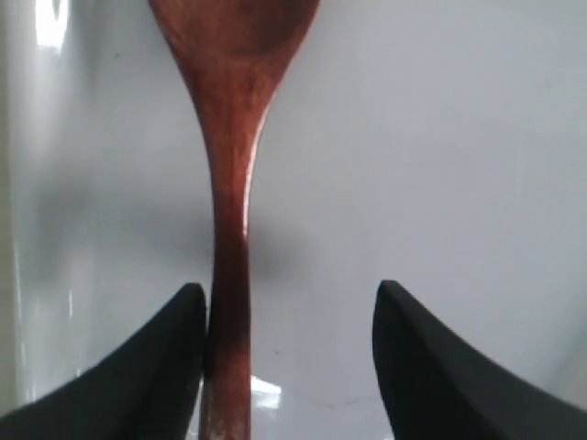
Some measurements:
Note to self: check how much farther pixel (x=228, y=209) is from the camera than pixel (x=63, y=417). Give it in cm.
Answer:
about 3.8 cm
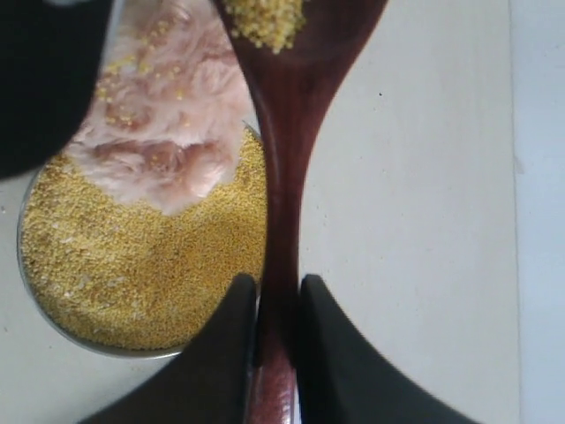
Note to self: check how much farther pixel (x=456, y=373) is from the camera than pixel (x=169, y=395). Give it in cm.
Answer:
about 46.1 cm
